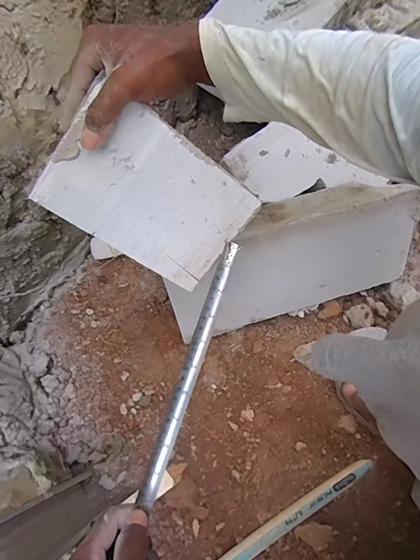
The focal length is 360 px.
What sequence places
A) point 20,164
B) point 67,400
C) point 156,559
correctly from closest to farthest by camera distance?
1. point 156,559
2. point 20,164
3. point 67,400

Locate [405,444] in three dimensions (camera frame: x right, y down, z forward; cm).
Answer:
(18.2, 15.3, 33.2)

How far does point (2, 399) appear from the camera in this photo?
1.914ft

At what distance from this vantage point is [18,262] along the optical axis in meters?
0.616

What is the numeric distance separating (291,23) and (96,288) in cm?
62.8

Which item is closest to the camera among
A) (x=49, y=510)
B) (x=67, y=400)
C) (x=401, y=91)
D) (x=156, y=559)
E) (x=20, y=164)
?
(x=401, y=91)

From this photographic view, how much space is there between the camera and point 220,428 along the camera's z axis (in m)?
0.639

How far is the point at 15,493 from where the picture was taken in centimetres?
49.8

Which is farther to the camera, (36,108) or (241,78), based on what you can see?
(36,108)

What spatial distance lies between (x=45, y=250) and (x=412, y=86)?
599 mm

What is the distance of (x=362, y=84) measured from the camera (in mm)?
286

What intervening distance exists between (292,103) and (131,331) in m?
0.518

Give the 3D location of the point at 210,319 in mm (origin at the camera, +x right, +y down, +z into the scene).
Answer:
(1, 38, 341)

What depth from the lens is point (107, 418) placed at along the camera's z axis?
645mm

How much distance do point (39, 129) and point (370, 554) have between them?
82.6 cm

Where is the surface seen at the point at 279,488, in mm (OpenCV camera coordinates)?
(115, 343, 588)

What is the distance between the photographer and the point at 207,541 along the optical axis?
56.4 cm

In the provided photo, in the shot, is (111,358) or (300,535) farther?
(111,358)

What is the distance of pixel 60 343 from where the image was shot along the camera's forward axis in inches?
26.50

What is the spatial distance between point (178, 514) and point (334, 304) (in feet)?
1.521

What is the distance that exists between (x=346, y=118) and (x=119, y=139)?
205 millimetres

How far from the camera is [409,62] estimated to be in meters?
0.276

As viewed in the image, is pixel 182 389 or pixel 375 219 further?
pixel 375 219
